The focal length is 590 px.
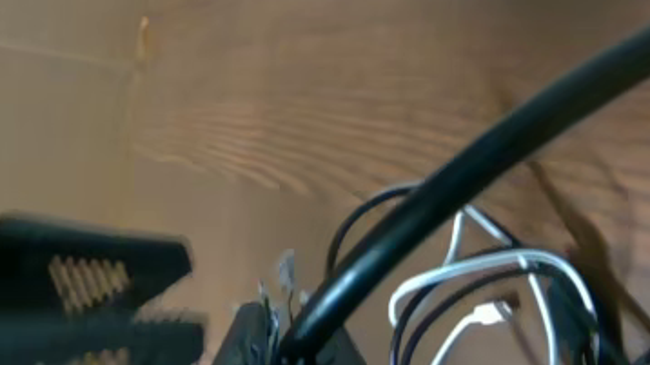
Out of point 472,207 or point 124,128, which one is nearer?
point 472,207

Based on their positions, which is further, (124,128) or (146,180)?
(124,128)

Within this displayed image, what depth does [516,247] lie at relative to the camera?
0.345 meters

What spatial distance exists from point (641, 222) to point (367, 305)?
20.2cm

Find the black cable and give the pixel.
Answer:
[552, 102]

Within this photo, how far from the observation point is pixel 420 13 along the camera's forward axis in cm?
42.4

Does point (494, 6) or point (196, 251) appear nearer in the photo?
point (494, 6)

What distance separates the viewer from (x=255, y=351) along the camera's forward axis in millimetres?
75

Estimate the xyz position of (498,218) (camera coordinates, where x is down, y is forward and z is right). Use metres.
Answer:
(0.021, 0.360, 0.101)

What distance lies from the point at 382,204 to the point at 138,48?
61.8cm

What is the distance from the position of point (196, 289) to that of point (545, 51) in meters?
0.467

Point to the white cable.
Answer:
(496,258)

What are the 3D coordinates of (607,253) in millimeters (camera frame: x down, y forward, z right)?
(34, 308, 139)

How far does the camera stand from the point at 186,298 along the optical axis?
68.9 centimetres

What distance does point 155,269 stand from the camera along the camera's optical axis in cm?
24.4

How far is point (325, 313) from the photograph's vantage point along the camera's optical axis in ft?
0.270

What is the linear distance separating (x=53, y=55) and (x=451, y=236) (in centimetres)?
69.3

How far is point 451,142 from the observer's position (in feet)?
1.285

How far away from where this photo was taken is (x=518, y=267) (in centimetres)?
34.4
